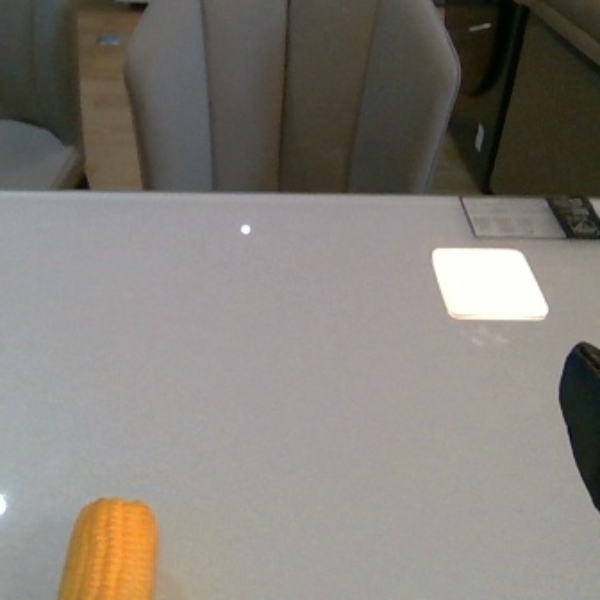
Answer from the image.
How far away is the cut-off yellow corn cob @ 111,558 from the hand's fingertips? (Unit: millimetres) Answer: 313
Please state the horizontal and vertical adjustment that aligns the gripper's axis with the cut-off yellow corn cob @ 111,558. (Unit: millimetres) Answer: left by 59 and down by 270
